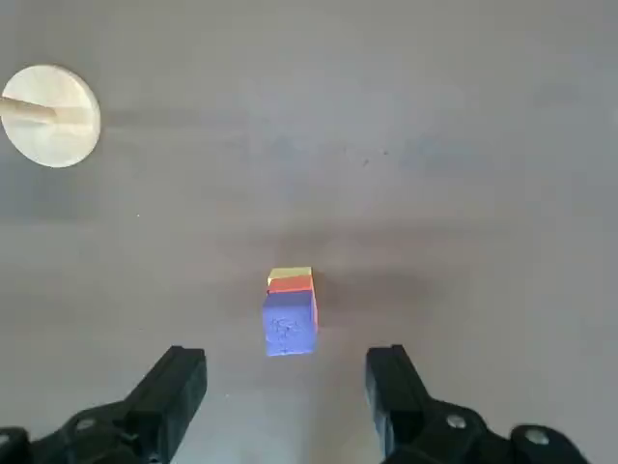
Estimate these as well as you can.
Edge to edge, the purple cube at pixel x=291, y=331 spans 57 mm.
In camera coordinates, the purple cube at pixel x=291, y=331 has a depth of 423 mm.
